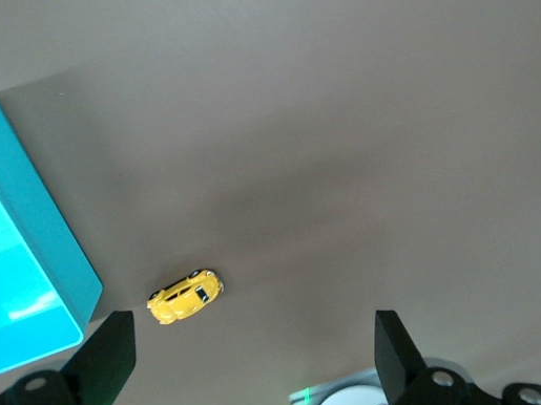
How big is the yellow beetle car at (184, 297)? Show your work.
True size ~ 10.5 cm
Endpoints: (153, 314), (220, 278)
Size in pixels = sqrt((220 - 153)**2 + (314 - 278)**2) = 76 px
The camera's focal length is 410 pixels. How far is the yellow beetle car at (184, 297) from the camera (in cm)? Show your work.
Depth = focal length * true size / size in pixels = 410 * 10.5 / 76 = 56.6 cm
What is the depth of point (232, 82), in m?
0.515
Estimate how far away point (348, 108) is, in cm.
53.5
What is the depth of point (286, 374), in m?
0.654
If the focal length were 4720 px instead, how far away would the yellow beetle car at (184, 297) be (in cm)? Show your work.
Depth = focal length * true size / size in pixels = 4720 * 10.5 / 76 = 652.1 cm
